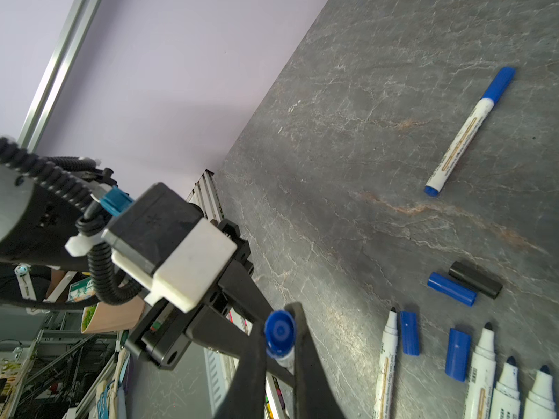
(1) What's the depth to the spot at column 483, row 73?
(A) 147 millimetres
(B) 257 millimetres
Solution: (B)
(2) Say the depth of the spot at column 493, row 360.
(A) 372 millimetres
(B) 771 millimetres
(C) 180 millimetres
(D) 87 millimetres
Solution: (C)
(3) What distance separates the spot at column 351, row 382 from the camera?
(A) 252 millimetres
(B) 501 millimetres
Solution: (A)
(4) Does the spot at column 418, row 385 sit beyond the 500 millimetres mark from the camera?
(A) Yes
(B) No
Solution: (B)
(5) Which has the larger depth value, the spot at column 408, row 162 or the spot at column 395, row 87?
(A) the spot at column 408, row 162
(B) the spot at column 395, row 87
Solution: (B)
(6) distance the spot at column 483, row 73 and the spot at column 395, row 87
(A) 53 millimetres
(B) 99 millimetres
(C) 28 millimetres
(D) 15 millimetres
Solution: (B)
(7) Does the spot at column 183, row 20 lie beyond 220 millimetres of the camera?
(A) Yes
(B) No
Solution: (A)
